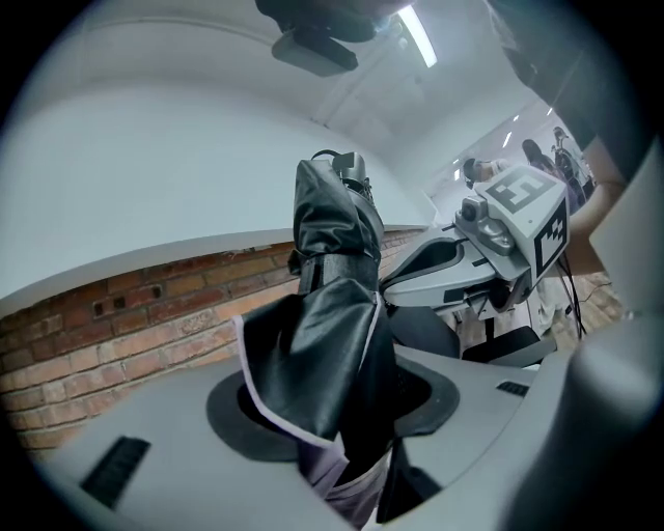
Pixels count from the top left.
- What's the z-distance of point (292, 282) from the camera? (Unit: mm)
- Approximately 553 millimetres.
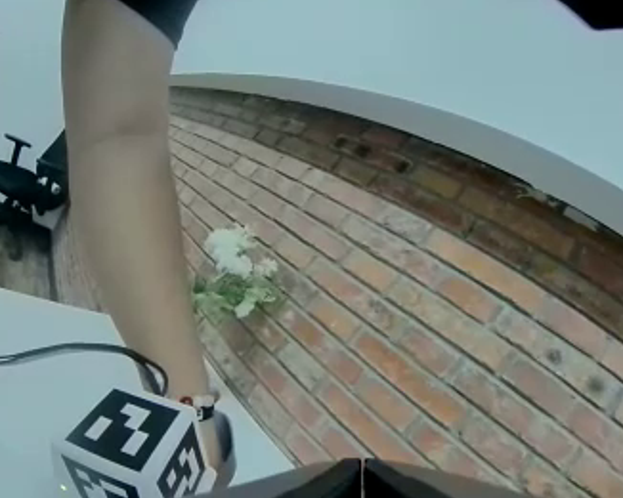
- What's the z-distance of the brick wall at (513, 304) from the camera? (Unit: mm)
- Approximately 386 millimetres.
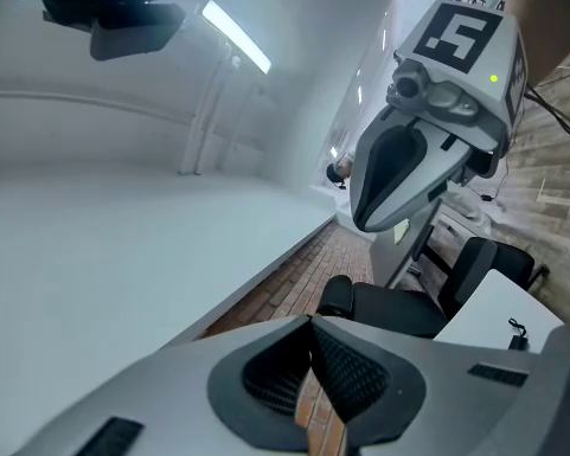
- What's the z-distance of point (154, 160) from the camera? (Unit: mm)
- Approximately 1522 millimetres.
